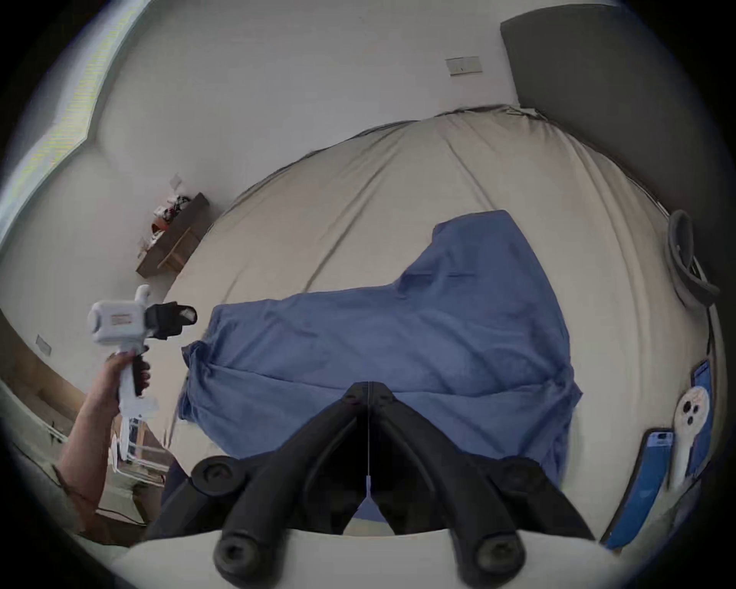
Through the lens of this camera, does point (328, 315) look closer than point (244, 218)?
Yes

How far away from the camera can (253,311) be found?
0.390m

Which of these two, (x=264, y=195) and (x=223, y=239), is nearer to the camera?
(x=223, y=239)

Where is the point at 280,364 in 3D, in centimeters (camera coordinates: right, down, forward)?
(-12.9, 10.2, 29.4)

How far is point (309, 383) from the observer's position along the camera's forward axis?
26.2 cm

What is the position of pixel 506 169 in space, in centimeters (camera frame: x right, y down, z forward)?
(31.8, -28.9, 38.1)

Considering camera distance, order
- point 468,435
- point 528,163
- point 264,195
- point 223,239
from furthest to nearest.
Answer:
point 264,195 > point 223,239 > point 528,163 > point 468,435

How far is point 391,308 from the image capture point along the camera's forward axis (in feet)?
0.932

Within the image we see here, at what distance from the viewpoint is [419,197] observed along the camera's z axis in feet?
1.382

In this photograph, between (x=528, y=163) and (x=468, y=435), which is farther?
(x=528, y=163)

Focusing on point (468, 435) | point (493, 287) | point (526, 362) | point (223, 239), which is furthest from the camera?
point (223, 239)

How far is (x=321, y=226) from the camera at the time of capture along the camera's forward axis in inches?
19.70

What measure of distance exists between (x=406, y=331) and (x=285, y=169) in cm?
136.0

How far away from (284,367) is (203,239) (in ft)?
4.325

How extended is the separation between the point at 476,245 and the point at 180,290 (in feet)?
3.765

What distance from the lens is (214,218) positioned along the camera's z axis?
5.182 feet

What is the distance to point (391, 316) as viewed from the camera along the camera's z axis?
27.7 cm

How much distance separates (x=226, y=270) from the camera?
60.8 centimetres

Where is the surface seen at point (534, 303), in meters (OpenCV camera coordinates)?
(0.193, 0.010, 0.206)

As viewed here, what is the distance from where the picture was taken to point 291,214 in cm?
63.0

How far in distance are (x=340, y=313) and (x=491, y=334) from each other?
0.658ft

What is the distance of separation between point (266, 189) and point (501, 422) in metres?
1.311

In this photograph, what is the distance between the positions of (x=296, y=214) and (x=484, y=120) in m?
0.856
